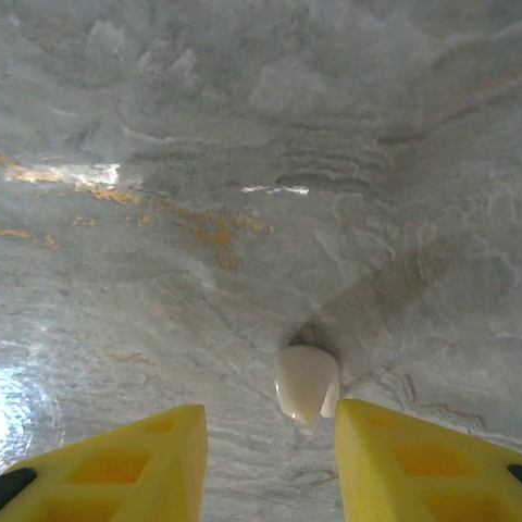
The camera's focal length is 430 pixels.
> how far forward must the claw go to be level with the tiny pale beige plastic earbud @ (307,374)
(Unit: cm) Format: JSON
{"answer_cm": 1.3}
